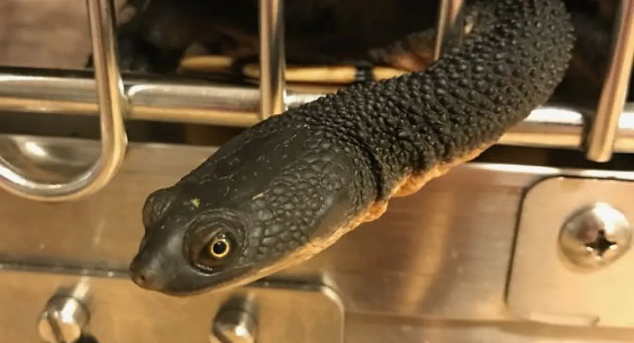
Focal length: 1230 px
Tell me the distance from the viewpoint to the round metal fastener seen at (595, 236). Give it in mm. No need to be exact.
199 millimetres
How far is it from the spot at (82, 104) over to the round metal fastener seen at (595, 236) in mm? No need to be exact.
85 millimetres
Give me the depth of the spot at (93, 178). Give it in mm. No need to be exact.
188 millimetres
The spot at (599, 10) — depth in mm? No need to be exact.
212 millimetres
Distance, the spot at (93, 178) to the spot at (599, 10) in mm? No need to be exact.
91 millimetres
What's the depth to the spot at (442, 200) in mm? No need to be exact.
201 millimetres
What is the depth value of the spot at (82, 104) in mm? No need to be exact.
191 millimetres
